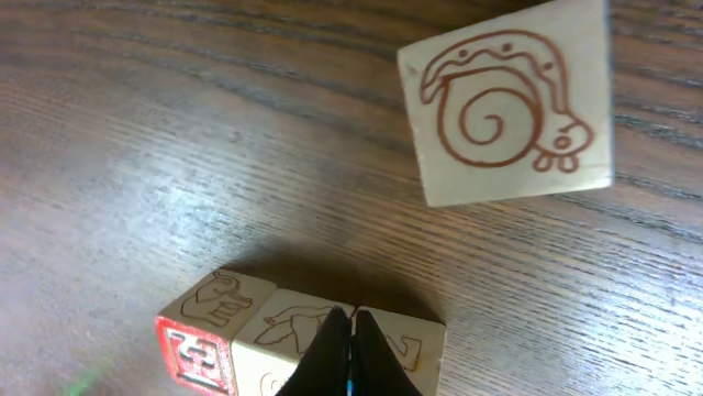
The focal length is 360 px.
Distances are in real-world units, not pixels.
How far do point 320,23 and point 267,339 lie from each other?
3.64 inches

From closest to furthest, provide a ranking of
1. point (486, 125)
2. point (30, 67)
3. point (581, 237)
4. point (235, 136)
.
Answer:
point (486, 125) < point (581, 237) < point (235, 136) < point (30, 67)

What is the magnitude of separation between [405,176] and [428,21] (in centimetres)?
4.0

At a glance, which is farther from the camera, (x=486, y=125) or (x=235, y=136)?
(x=235, y=136)

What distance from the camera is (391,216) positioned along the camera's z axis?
10.7 cm

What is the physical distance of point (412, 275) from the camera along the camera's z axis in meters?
0.112

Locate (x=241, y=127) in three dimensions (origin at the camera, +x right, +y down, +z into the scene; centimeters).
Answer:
(-3.5, -2.3, 11.5)

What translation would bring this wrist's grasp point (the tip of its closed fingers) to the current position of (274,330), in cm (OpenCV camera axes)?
(-2.3, 0.7, 1.7)

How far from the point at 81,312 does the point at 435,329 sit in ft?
0.632

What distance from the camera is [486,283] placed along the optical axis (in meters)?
0.104

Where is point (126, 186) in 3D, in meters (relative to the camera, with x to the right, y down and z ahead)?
(-0.090, -0.004, 0.144)

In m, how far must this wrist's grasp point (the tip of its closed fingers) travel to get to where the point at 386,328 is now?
0.022

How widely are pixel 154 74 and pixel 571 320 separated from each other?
150 mm

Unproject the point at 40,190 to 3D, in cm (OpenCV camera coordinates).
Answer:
(-14.6, -0.3, 16.7)

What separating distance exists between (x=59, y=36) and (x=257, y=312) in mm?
123

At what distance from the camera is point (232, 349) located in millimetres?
109

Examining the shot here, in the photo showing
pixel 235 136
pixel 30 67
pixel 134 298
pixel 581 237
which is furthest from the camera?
pixel 134 298

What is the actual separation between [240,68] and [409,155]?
0.057 metres

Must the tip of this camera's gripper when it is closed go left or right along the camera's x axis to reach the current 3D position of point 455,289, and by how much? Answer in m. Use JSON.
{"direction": "right", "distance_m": 0.033}

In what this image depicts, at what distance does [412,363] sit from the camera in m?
0.102

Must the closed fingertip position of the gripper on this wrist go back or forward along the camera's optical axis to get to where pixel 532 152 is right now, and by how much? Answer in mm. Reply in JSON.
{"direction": "back", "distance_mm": 36}

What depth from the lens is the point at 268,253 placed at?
130 millimetres

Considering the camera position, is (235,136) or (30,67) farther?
(30,67)

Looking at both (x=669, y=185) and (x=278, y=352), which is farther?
(x=278, y=352)

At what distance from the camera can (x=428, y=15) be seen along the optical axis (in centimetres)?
8.5

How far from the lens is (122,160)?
139 millimetres

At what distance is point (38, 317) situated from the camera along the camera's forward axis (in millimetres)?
213
